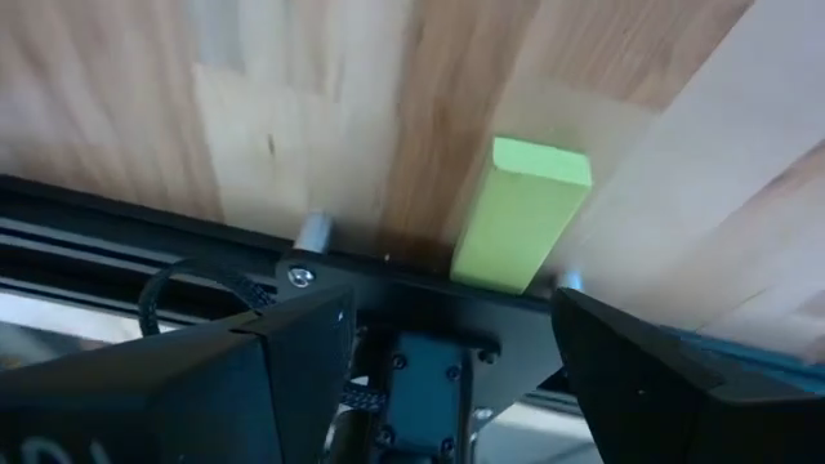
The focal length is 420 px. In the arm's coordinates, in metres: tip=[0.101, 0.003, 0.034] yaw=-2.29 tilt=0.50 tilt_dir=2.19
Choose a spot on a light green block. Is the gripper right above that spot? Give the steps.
Light green block: pixel (534, 187)
Where the gripper would land: (465, 179)
Offset right in the image ≈ 0.021 m
Offset up in the image ≈ 0.006 m
Image right, in the arm's axes = (cos(yaw), sin(yaw)) = (cos(-2.29), sin(-2.29)) = (-0.659, -0.752)
Image up, in the arm's axes = (-sin(yaw), cos(yaw)) = (0.752, -0.659)
Move = offset right · image right + offset up · image up = 0.021 · (-0.659, -0.752) + 0.006 · (0.752, -0.659) = (-0.009, -0.020) m
Goal = tip + move = (0.101, 0.003) + (-0.009, -0.020) = (0.092, -0.017) m
Distance to move = √((-0.009)² + (-0.020)²) = 0.022 m
Lined up (within 0.02 m)? 0.022 ≥ 0.02, so no
